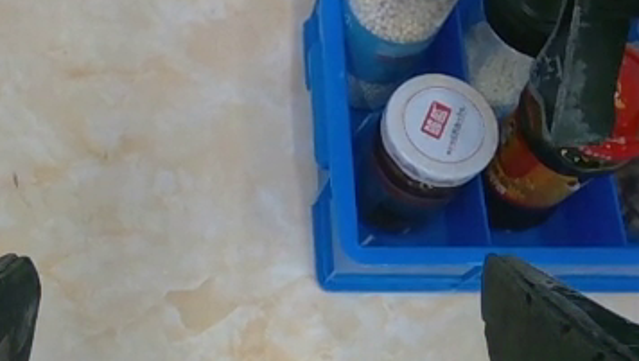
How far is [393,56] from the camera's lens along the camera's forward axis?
0.45m

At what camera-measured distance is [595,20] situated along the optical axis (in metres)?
0.28

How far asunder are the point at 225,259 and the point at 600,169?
0.22m

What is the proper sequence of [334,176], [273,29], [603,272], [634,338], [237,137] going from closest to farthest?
1. [634,338]
2. [334,176]
3. [603,272]
4. [237,137]
5. [273,29]

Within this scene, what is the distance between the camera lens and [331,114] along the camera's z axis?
0.42 meters

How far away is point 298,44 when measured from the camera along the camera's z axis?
532mm

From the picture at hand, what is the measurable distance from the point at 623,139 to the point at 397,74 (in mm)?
145

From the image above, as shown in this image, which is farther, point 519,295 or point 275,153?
point 275,153

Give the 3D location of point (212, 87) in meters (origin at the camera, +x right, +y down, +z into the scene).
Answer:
(-0.071, -0.061, 0.507)

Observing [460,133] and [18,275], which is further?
[460,133]

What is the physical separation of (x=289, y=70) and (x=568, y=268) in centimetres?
21.7

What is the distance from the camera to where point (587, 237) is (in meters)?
0.48

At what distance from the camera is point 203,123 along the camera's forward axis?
497 millimetres

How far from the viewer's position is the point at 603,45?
0.29 meters

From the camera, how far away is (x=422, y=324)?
0.48m

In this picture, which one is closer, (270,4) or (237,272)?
(237,272)

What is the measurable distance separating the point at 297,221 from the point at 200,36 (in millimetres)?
143

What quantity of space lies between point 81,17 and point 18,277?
408 millimetres

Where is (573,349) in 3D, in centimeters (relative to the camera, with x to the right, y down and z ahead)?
(3.5, 2.3, 11.0)

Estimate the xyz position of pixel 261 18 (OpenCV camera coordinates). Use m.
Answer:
(-0.041, -0.111, 0.533)

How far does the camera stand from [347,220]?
15.81 inches

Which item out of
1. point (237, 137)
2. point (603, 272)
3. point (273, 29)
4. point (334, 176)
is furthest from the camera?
point (273, 29)

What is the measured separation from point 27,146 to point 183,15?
0.452ft
